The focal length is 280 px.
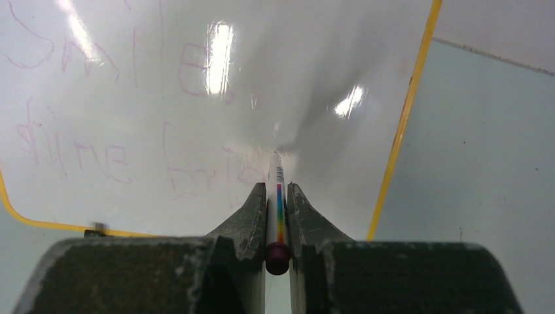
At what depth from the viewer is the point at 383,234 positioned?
1.034 feet

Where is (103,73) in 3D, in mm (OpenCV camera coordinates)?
(-138, -66, 218)

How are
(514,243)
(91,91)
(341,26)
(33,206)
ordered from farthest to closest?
1. (514,243)
2. (33,206)
3. (91,91)
4. (341,26)

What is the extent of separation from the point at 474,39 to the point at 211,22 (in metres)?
0.478

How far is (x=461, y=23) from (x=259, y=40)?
424 millimetres

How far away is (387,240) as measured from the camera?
0.313m

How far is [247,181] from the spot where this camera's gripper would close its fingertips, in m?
0.105

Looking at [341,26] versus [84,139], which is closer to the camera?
[341,26]

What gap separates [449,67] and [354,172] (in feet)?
1.060

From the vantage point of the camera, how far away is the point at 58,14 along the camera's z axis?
0.203m

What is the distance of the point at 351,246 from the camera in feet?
0.114

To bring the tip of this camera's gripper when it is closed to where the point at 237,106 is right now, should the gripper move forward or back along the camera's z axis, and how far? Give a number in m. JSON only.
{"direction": "forward", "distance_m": 0.076}

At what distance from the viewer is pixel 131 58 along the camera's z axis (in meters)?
0.214

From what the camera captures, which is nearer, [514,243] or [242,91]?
[242,91]

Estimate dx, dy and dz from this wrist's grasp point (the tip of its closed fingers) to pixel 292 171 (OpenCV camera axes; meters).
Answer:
(0.012, -0.006, 0.096)

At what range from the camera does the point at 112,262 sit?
0.033m

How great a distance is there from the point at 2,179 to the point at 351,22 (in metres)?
0.328

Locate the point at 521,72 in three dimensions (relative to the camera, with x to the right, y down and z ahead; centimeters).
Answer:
(38.9, -13.9, 44.9)

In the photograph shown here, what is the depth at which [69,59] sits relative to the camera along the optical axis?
0.215m

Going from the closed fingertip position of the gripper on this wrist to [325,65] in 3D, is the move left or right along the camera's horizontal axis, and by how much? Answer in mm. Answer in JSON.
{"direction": "right", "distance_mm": 35}

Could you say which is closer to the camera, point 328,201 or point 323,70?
point 323,70

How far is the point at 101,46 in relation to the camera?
21.1 centimetres

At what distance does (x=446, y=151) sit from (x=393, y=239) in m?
0.149

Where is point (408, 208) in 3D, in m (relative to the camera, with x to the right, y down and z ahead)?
(0.153, 0.059, 0.332)

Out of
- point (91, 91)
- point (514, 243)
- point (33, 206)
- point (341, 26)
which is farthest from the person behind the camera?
point (514, 243)

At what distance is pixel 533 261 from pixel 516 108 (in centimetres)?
22.4

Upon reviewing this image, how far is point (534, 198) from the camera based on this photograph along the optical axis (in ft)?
1.147
